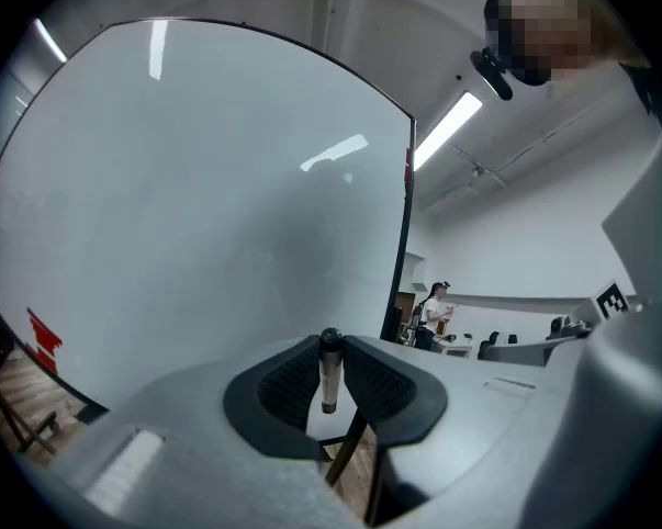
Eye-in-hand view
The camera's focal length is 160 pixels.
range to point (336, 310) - 27.3 centimeters
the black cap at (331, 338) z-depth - 10.7 centimeters
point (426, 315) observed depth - 209.4 centimeters
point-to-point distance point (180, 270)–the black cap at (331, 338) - 20.9 centimeters
